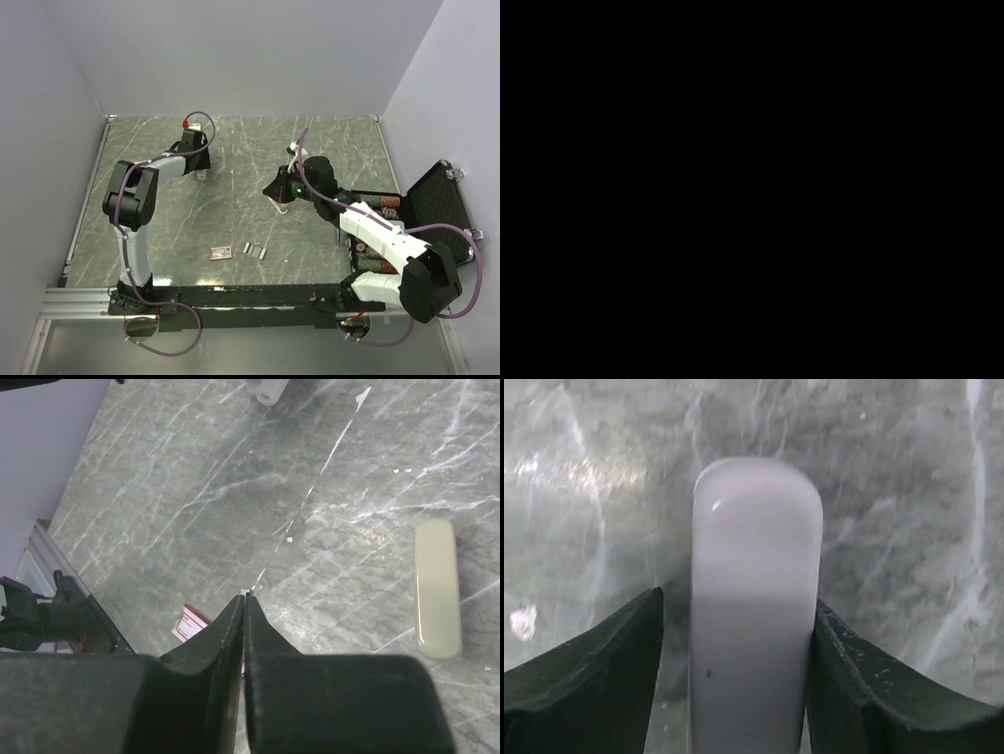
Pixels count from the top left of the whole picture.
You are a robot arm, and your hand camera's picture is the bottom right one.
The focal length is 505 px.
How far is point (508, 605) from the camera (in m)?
0.153
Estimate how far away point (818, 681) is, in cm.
10.9
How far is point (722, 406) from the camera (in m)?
0.153
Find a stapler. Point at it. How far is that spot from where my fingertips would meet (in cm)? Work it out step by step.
Where the fingertips would meet: at (730, 603), depth ≈ 14.9 cm
Stapler: at (752, 618), depth ≈ 11.1 cm
Ahead = object depth - fingertip depth = 11.1 - 14.9 = -3.8 cm
Right of the fingertips ≈ 0.6 cm
Down from the fingertips ≈ -0.1 cm
Distance = √(ahead² + right² + down²) = √((-3.8)² + 0.6² + (-0.1)²) = 3.8 cm
